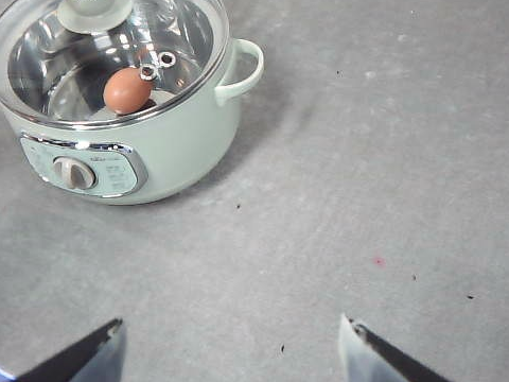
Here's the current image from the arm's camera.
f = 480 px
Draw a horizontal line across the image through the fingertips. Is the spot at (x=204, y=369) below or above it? The spot at (x=204, y=369) appears below the fingertips in the image.
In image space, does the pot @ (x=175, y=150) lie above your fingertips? Yes.
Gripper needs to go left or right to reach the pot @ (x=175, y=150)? Left!
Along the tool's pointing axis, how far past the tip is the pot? The pot is 336 mm ahead.
